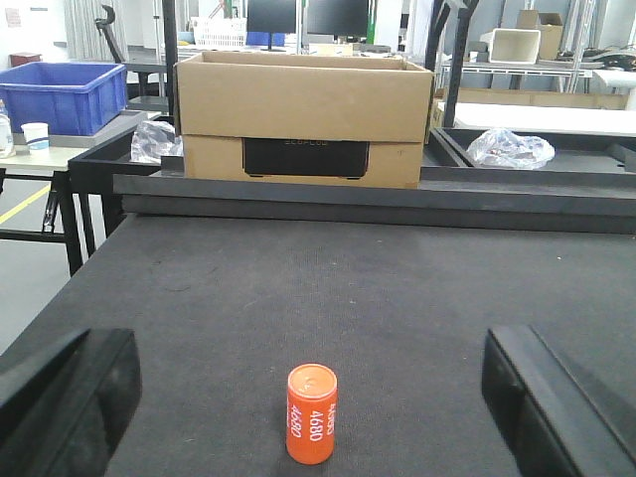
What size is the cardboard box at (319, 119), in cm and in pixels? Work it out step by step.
True size ≈ 45.5 cm
Edges: (180, 113), (426, 124)
Size in the image = √((426 − 180)² + (124 − 113)²) = 246 px
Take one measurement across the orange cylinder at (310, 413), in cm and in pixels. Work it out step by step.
True size ≈ 4.3 cm
Edges: (288, 413), (335, 414)
Size in the image = √((335 − 288)² + (414 − 413)²) = 47 px
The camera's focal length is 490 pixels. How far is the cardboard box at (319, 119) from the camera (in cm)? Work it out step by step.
Depth = focal length × true size / size in the image = 490 × 45.5 / 246 = 90.6 cm
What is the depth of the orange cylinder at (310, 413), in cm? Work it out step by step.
Depth = focal length × true size / size in the image = 490 × 4.3 / 47 = 44.8 cm
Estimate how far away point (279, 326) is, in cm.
65.4
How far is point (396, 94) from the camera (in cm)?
90.4
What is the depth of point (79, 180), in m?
1.343
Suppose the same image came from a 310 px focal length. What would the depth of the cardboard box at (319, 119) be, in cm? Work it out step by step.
Depth = focal length × true size / size in the image = 310 × 45.5 / 246 = 57.3 cm
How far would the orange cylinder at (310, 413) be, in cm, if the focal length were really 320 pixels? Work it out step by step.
Depth = focal length × true size / size in the image = 320 × 4.3 / 47 = 29.3 cm
